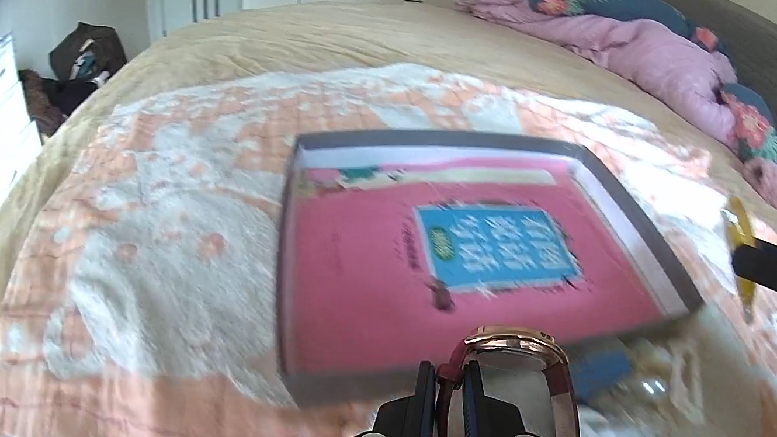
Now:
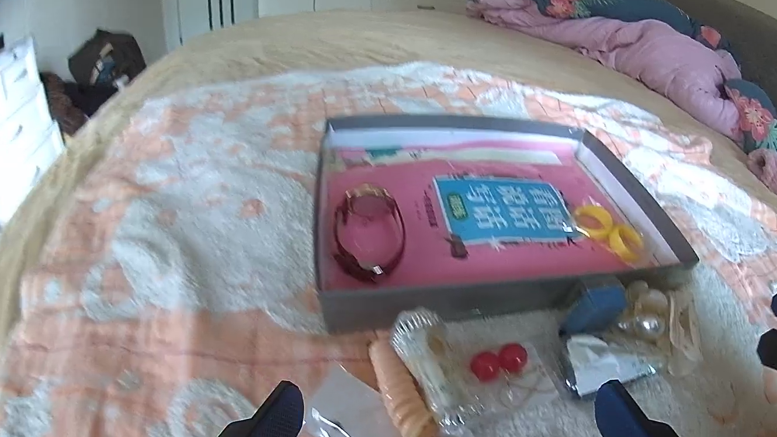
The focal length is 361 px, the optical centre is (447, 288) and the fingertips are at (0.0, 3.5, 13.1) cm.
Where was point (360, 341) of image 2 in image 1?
[332, 418]
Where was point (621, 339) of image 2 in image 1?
[621, 408]
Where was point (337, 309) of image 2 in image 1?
[302, 378]
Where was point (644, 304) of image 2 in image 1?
[647, 365]
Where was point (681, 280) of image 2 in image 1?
[683, 325]
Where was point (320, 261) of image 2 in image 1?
[284, 316]
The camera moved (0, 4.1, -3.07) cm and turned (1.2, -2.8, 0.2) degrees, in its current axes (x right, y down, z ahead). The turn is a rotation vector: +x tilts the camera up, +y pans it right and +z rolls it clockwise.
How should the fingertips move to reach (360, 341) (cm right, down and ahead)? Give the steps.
Same point in image 1: (332, 418)
Lens distortion: too large to triangulate
Depth: about 20.6 cm
Right of the camera: about -5.1 cm
Down from the camera: about 3.1 cm
From the fingertips = (right, down, depth) - fingertips = (-5.1, 3.1, 20.6) - (0.0, 3.5, 13.1) = (-5.1, -0.4, 7.5) cm
Is that point where the fingertips would close? no
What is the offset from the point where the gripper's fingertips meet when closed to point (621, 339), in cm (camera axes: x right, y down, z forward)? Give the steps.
Same point in image 1: (621, 408)
Lens distortion: too large to triangulate
Depth: about 21.3 cm
Right of the camera: about 11.3 cm
Down from the camera: about 3.3 cm
From the fingertips = (right, down, depth) - fingertips = (11.3, 3.3, 21.3) - (0.0, 3.5, 13.1) = (11.3, -0.2, 8.2) cm
Is that point where the fingertips would close? no
